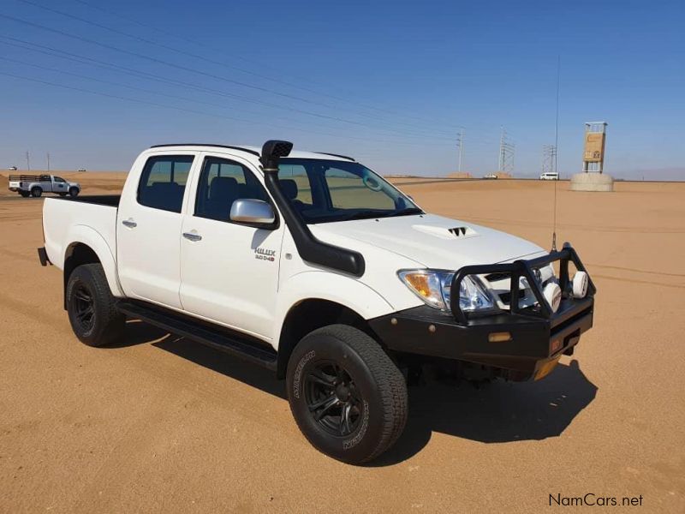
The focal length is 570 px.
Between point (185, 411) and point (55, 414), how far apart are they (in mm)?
944

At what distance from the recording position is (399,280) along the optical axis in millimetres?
3379

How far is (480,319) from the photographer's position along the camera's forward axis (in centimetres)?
327

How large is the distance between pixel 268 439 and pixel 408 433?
38.4 inches

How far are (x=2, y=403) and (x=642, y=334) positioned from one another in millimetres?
6223

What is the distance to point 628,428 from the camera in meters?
4.10

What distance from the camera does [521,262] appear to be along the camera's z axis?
3.31 metres

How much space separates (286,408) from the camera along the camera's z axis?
174 inches

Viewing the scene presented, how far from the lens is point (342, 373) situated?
3.65m

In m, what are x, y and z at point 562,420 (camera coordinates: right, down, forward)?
(1.64, 1.22, 4.26)

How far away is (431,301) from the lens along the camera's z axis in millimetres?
3334

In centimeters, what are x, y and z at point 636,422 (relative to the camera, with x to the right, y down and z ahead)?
(216, 122, 419)

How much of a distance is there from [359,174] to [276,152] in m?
1.28

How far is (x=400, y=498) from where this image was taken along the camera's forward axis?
325 centimetres

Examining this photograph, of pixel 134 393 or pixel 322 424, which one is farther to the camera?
pixel 134 393

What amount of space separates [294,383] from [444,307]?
119 cm

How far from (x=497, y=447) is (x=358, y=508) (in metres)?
1.18

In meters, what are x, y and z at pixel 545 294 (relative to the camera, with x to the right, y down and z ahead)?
(1.24, 0.23, 3.48)

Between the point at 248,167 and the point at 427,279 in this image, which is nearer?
the point at 427,279

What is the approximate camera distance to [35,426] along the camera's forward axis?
13.2 ft

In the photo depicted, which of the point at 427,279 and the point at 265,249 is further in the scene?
the point at 265,249
